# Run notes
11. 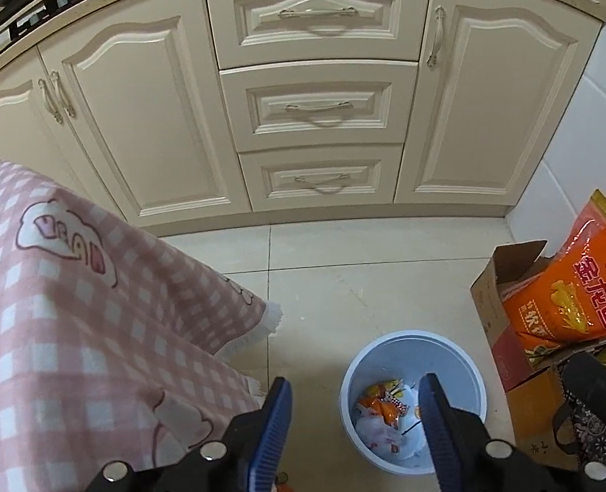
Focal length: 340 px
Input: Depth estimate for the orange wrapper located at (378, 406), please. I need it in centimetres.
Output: 67.7
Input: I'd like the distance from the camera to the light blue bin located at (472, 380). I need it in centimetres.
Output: 49.5
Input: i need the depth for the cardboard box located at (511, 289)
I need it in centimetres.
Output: 75.4
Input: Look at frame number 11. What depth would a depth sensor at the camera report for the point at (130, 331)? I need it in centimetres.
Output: 17.9
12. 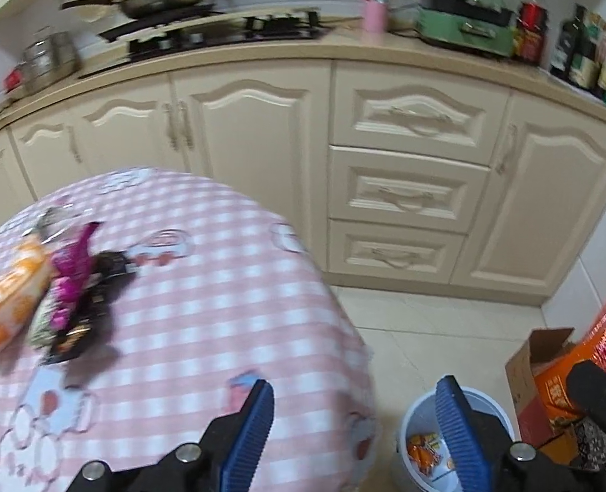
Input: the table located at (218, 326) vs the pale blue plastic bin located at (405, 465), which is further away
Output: pale blue plastic bin
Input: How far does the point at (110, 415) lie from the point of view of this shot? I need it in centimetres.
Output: 17.0
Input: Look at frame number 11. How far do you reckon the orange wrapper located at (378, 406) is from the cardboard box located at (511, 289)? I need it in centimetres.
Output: 45.6
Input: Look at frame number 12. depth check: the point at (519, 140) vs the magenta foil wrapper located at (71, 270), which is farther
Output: point at (519, 140)
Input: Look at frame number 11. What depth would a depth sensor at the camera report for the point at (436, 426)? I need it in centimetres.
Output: 8.5
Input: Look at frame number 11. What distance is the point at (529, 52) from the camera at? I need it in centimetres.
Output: 53.2
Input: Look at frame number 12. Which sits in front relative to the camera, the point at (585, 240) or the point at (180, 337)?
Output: point at (180, 337)
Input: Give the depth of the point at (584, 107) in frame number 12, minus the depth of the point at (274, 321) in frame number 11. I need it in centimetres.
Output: 13.1
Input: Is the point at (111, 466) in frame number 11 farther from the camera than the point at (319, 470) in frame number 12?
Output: no
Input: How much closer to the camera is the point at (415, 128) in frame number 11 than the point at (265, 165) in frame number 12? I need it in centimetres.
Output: 13.9
